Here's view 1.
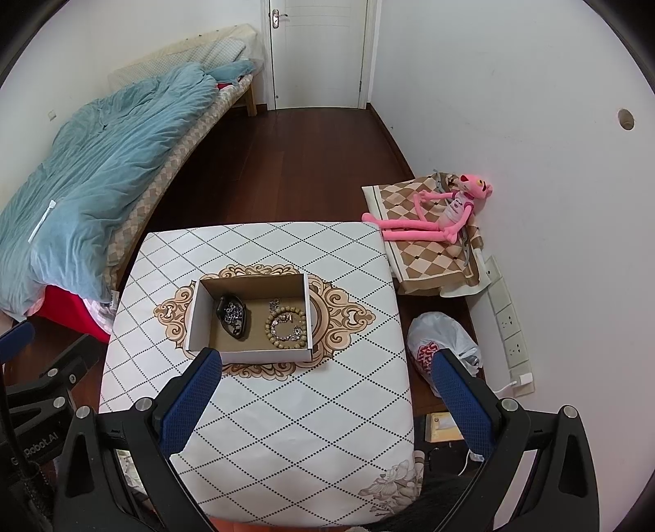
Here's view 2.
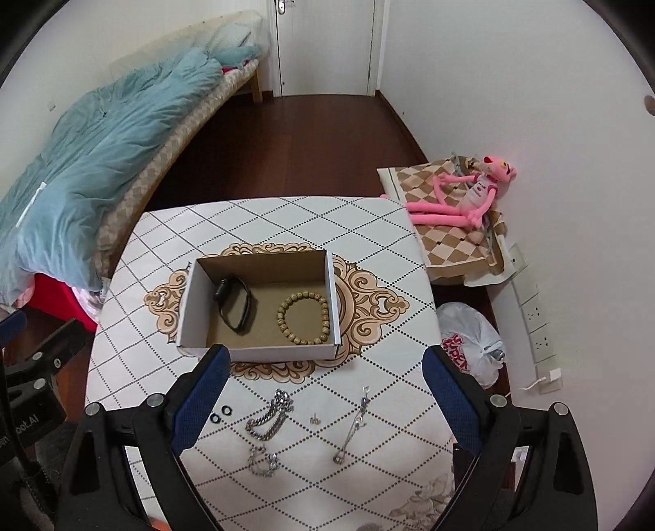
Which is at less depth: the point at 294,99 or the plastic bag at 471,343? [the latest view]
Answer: the plastic bag at 471,343
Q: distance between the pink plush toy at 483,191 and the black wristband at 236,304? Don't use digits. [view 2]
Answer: seventy-three centimetres
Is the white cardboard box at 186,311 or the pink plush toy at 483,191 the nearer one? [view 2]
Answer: the white cardboard box
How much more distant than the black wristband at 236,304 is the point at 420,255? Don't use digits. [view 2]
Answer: five centimetres
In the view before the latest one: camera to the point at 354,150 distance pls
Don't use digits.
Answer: one hundred fifty-five centimetres
